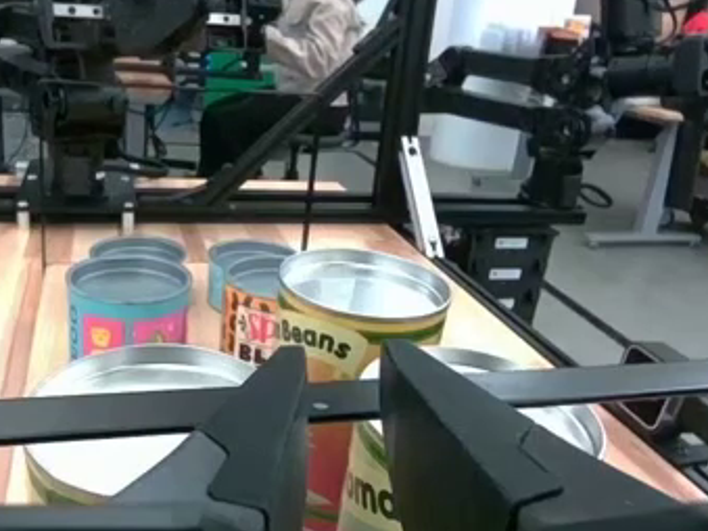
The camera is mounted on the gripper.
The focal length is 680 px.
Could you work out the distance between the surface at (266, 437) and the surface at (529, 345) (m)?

0.526 m.

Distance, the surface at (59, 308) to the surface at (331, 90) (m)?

0.425 m.

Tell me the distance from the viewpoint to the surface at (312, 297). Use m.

0.253 m.

